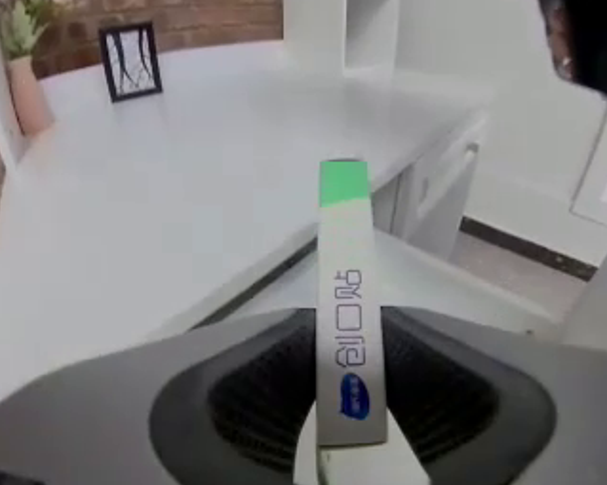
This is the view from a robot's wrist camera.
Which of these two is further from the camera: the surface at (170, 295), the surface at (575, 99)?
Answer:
the surface at (575, 99)
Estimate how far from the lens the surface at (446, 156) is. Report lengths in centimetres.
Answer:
approximately 40.4 cm
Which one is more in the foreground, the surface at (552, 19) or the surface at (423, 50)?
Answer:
the surface at (552, 19)
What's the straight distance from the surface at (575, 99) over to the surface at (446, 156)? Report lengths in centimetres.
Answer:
approximately 75.9 cm
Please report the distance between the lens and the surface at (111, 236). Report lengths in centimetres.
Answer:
approximately 20.4 cm
